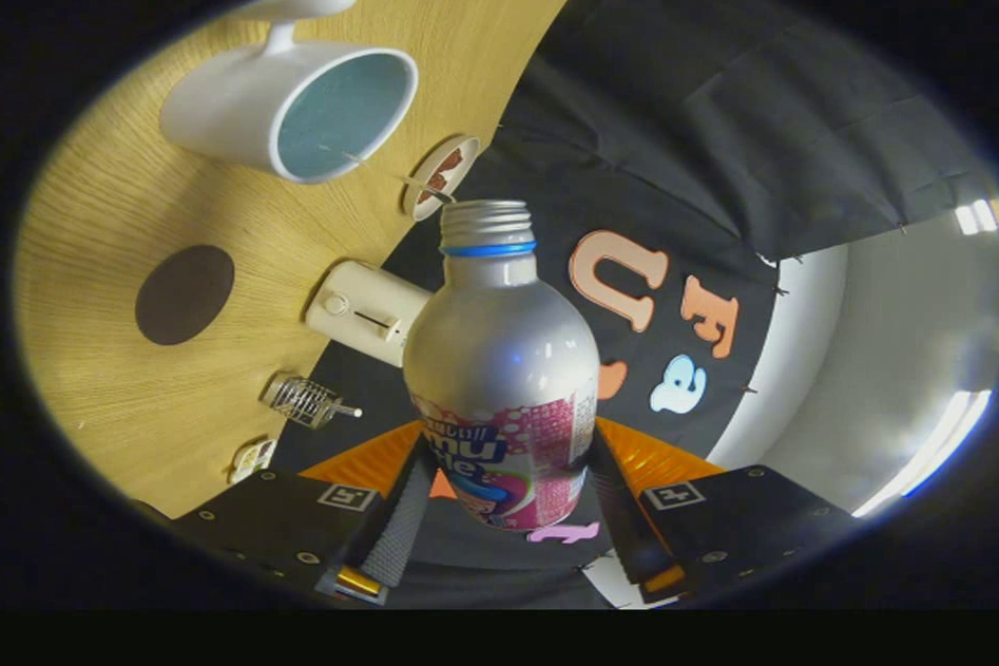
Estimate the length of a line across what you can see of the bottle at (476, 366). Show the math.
Actual span ≈ 6.2 cm
Edges: (403, 366), (598, 366)
Span in the image = 598 - 403 = 195 px
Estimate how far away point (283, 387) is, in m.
0.43
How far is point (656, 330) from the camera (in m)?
0.90
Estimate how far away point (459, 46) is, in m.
0.28
